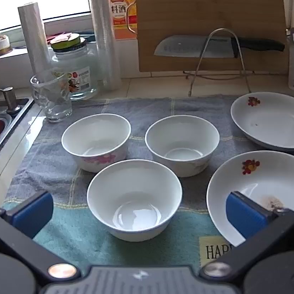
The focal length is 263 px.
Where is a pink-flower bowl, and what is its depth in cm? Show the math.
Pixel: (96, 141)
Opposite edges: (70, 154), (130, 125)
Apparent size = √((130 - 70)² + (154 - 125)²) = 67 px
Real size ≈ 10.9 cm
Depth = focal length × real size / apparent size = 263 × 10.9 / 67 = 42.8 cm
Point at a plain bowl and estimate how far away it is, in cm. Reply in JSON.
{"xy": [182, 145], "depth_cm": 44.1}
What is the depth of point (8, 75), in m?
0.724
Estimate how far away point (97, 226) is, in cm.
32.9
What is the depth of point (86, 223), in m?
0.331
